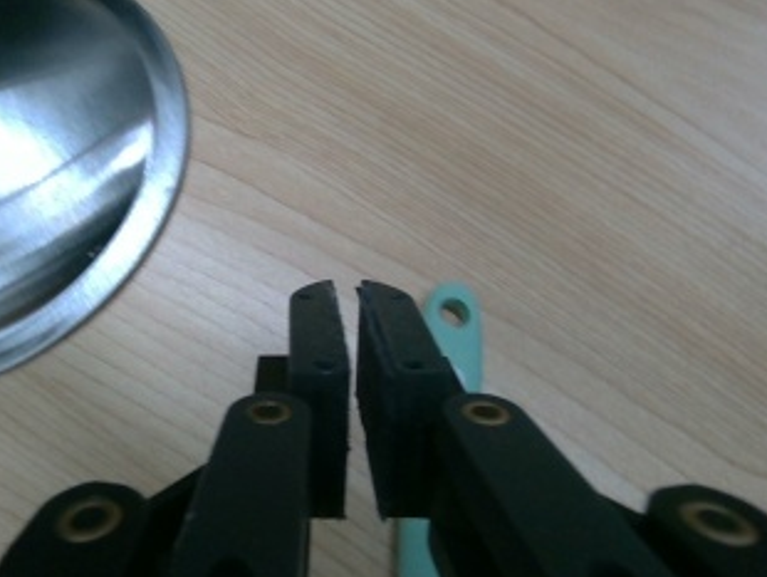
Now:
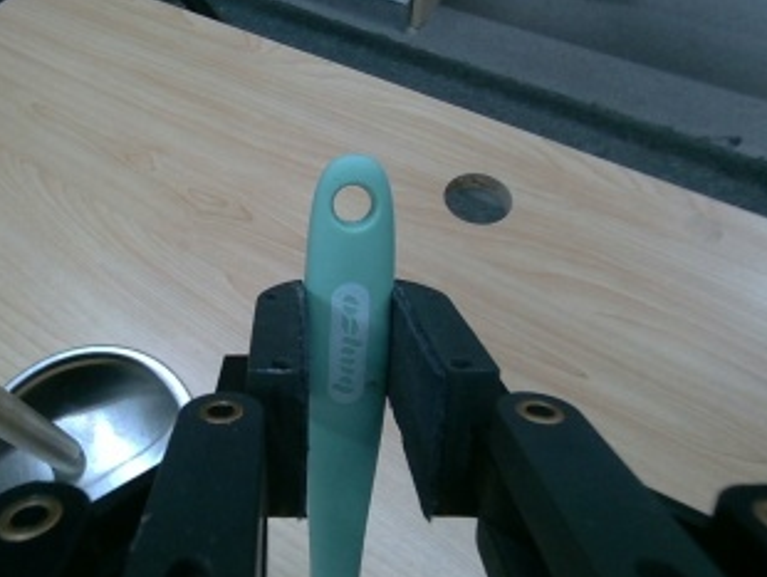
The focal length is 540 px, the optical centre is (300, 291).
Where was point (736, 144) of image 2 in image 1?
out of view
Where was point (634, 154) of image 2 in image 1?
out of view
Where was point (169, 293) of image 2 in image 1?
out of view
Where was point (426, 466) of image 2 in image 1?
on the gripper
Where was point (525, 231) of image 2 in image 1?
out of view
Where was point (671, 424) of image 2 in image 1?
out of view
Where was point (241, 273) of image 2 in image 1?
out of view
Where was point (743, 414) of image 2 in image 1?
out of view
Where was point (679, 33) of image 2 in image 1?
out of view
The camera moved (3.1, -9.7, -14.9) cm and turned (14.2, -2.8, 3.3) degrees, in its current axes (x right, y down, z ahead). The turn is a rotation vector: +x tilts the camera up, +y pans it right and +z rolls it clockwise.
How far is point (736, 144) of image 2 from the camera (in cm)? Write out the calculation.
Same point in image 1: out of view, so can't triangulate
Depth: about 121.7 cm
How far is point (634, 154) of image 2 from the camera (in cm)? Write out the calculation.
Same point in image 1: out of view, so can't triangulate
Depth: about 122.3 cm
